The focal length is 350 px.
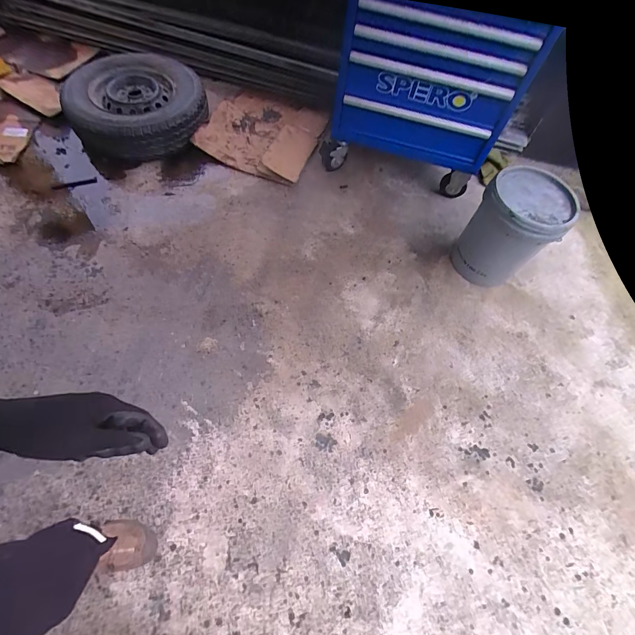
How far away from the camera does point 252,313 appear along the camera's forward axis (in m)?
1.303

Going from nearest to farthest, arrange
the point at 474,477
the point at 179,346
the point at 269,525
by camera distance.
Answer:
the point at 269,525 < the point at 474,477 < the point at 179,346

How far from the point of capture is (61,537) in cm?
63.3

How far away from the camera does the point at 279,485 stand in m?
1.054

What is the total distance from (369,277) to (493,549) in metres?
0.972

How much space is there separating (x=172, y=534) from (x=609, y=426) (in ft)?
4.699

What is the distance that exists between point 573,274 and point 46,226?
217.1cm

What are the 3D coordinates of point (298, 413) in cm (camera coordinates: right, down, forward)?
(-6.3, 31.7, 116.0)

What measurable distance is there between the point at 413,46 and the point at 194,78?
101.7 cm

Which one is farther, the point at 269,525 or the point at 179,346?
the point at 179,346

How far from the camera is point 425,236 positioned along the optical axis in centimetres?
150.3

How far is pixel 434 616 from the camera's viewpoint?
0.942 meters

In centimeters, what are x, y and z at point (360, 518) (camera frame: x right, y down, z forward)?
(12.6, 59.2, 103.4)

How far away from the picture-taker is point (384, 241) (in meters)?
1.472

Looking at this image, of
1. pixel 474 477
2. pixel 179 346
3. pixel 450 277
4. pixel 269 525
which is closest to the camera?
pixel 269 525

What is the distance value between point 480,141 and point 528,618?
1558 millimetres

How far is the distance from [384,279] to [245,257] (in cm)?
56.5

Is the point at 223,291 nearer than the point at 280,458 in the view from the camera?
No

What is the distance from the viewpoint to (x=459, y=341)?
1.309m

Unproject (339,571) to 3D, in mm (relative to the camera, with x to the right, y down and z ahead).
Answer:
(61, 703, 971)

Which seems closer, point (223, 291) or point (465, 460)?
point (465, 460)

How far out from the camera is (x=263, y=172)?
1.584 m

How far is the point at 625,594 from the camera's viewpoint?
3.261ft
